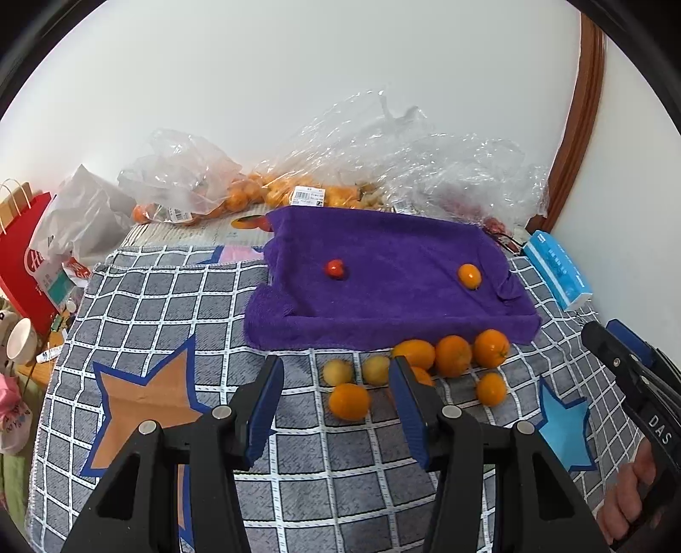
depth check: the checked cloth at pixel column 170, row 306 vs the purple towel at pixel column 383, row 272, which is farther
Answer: the purple towel
Compared with pixel column 322, row 463, is pixel column 554, row 319 farther from the camera? (yes/no)
Answer: yes
Give the depth of pixel column 381, row 272 relative to the camera.
Answer: ~333 millimeters
What's nearer the camera in this picture, pixel column 547, row 395 or pixel column 407, row 470?
Answer: pixel column 407, row 470
Depth of pixel column 146, row 359 from the viewer?
Answer: ~203 millimeters
Distance between the checked cloth at pixel column 170, row 306 and the purple towel at pixel column 383, row 272 please
Answer: ~263 millimeters
Find the distance between pixel column 270, row 369 and the camera.
Answer: ~101 millimeters
